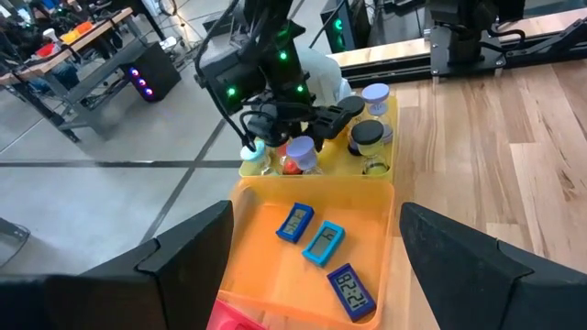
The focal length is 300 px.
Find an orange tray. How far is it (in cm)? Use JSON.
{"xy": [273, 282], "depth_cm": 42.1}
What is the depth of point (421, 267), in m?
0.09
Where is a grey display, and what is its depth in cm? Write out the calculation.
Location: (355, 298)
Opposite edges: (341, 274), (360, 306)
Size in pixels = sqrt((360 - 341)**2 + (306 - 274)**2) = 37 px
True size ~ 4.4 cm
Depth = focal length * true size / size in pixels = 300 * 4.4 / 37 = 35.7 cm
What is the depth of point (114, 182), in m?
2.46
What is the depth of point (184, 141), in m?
2.54
